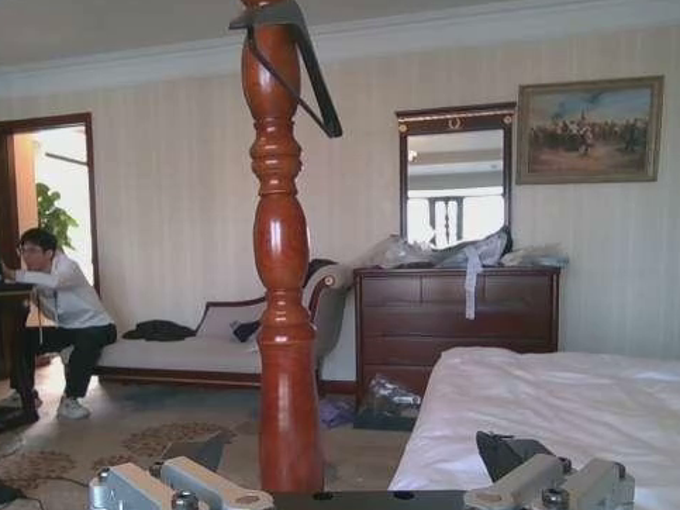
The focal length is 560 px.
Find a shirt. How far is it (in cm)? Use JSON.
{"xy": [68, 297], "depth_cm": 350.6}
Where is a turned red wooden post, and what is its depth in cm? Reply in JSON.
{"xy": [289, 420], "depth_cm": 79.3}
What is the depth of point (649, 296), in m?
3.410
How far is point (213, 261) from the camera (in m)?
4.125
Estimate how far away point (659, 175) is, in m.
3.335
